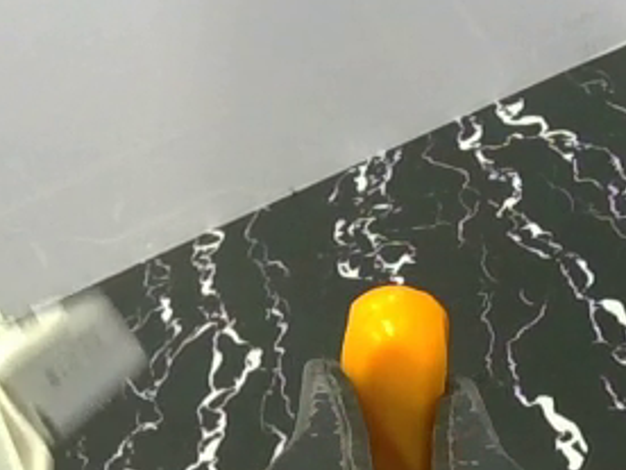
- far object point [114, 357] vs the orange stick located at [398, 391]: point [114, 357]
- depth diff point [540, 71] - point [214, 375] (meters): 0.132
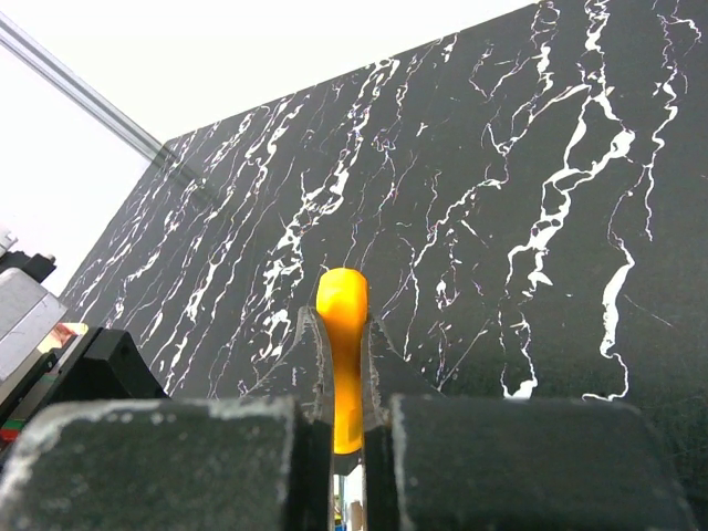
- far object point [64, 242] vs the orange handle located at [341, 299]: point [64, 242]
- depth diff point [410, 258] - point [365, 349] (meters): 0.182
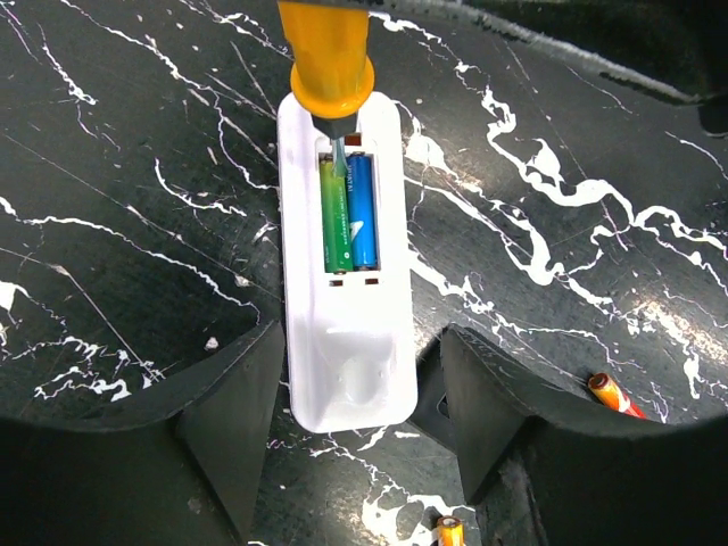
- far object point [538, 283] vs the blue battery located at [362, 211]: point [538, 283]
